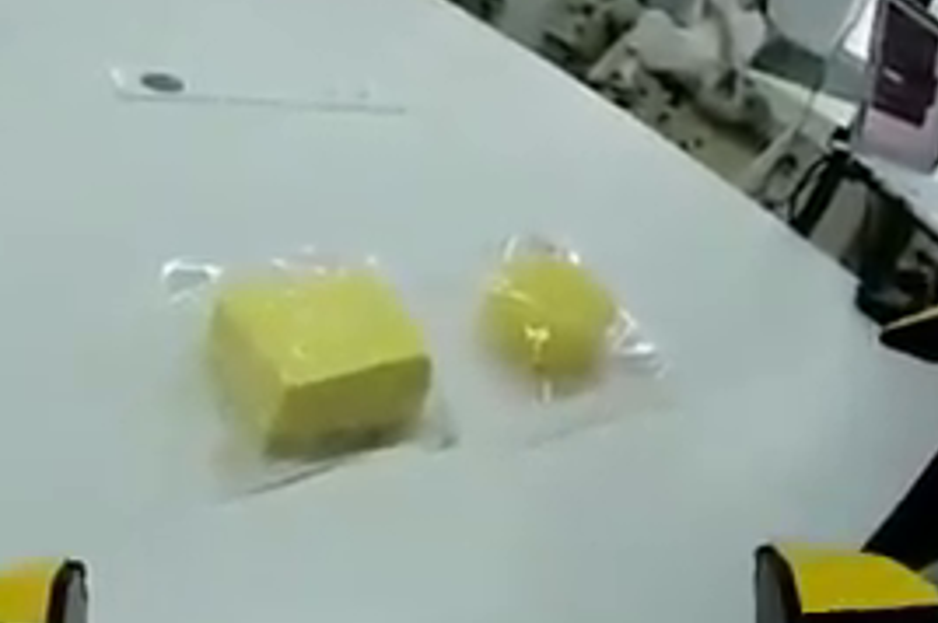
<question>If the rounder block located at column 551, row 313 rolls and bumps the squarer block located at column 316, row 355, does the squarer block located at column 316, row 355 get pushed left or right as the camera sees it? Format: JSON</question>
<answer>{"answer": "left"}</answer>
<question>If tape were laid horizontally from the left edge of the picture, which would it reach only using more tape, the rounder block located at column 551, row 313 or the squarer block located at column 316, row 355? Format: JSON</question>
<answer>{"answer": "the rounder block"}</answer>
